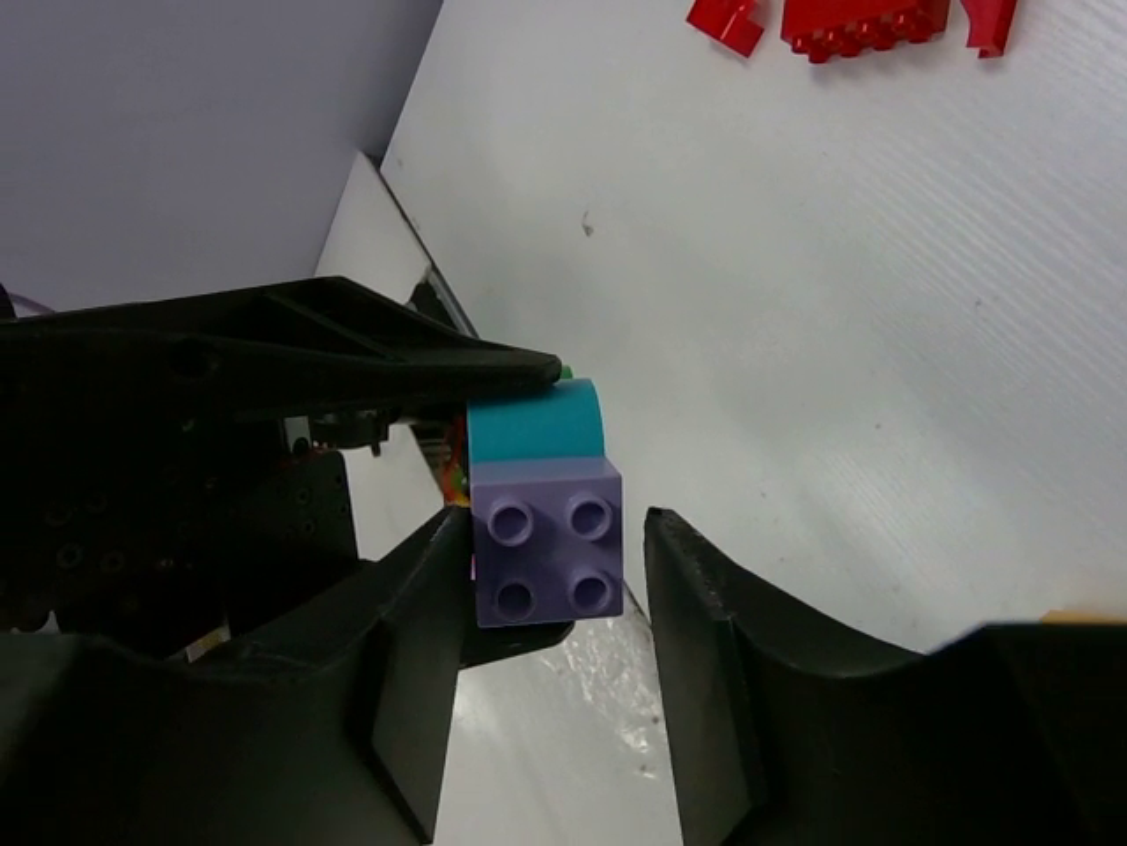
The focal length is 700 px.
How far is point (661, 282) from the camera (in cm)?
42.4
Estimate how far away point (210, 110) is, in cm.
60.8
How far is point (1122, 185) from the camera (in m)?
0.257
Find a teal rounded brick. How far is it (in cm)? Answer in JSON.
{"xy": [553, 423], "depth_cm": 16.2}
